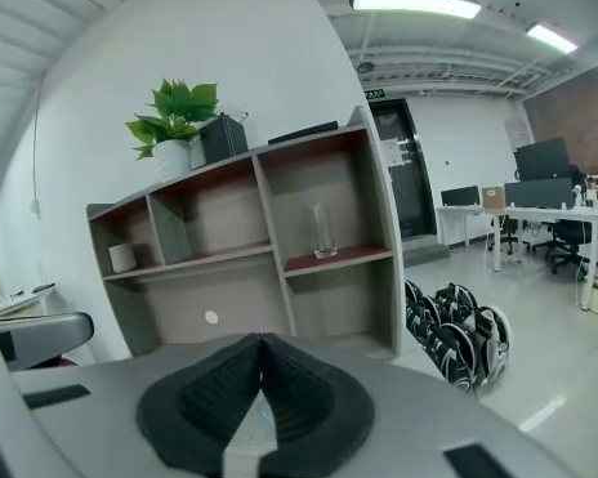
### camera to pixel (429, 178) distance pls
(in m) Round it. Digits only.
3.06

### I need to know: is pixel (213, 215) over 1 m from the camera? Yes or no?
no

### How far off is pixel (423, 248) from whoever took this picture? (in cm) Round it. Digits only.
304

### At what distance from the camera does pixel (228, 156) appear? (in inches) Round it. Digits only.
16

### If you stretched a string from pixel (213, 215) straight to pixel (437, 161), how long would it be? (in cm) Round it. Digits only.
386

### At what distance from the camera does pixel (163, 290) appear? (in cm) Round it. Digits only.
59

